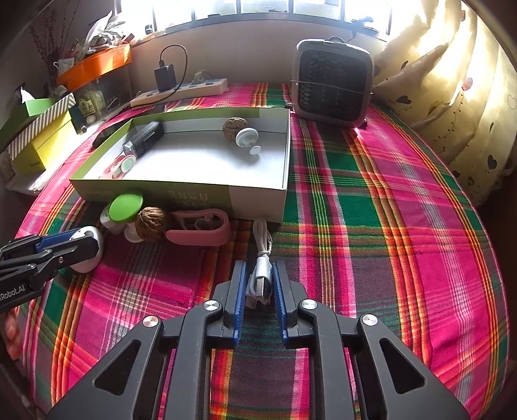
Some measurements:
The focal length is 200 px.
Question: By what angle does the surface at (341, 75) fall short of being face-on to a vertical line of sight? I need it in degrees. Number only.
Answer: 83

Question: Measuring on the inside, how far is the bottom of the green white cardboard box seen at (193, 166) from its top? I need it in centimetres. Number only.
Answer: 3.4

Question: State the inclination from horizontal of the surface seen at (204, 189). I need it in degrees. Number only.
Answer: 87

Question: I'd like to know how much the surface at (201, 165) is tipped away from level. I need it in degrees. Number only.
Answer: 1

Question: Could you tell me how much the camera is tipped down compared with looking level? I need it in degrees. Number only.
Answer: 49

